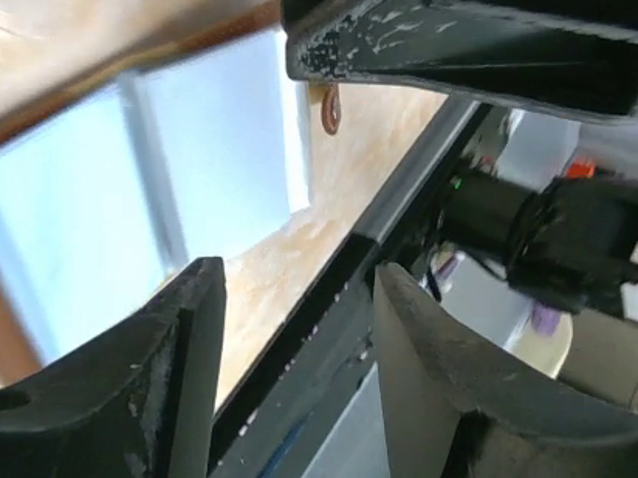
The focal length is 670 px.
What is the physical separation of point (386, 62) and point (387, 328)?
0.07 metres

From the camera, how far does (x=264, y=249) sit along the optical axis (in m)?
0.35

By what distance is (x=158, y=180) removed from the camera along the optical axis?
247 millimetres

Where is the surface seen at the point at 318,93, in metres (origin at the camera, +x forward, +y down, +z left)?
(0.321, -0.071, 0.001)

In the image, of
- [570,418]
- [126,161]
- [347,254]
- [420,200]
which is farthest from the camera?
[420,200]

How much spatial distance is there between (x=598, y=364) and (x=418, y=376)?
5.01m

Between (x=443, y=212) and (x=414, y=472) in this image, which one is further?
(x=443, y=212)

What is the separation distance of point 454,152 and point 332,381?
186 mm

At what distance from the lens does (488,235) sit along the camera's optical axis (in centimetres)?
47.6

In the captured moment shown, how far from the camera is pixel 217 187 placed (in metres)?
0.27

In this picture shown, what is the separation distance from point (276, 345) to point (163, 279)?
0.469ft

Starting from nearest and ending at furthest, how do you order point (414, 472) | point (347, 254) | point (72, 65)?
point (414, 472) < point (72, 65) < point (347, 254)

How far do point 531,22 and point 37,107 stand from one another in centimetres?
14.8

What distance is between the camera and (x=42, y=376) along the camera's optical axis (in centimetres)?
8.4

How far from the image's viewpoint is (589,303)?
434mm

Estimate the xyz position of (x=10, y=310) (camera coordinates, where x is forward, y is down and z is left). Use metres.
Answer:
(0.219, 0.023, 0.102)

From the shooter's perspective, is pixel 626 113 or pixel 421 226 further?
pixel 421 226

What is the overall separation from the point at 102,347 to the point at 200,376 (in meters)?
0.02

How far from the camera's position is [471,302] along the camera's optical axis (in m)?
0.69

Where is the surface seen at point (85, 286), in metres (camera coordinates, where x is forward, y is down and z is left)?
(0.241, 0.017, 0.085)

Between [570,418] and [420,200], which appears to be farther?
[420,200]

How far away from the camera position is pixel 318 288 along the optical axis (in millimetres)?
431

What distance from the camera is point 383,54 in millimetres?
150
